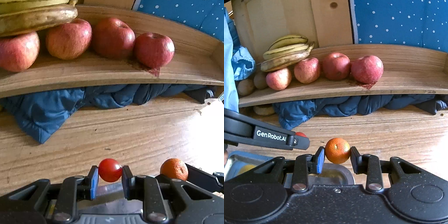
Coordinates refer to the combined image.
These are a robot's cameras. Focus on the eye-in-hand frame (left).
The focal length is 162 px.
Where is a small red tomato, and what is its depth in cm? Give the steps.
Location: (109, 170)
Edges: (110, 158), (110, 182)
Size in pixels = 182 - 158 = 24 px
True size ≈ 2.1 cm
Depth = focal length · true size / size in pixels = 162 · 2.1 / 24 = 14.2 cm
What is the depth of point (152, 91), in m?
0.283
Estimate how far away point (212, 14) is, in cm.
25.5
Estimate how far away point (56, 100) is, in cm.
20.7
